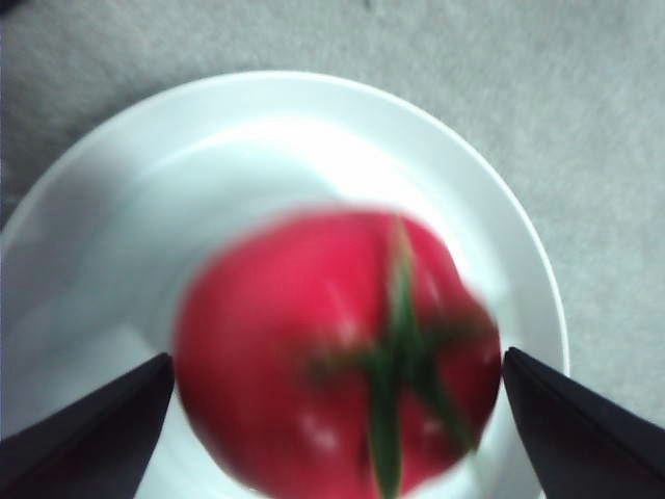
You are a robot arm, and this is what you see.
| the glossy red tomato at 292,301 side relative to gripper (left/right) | left |
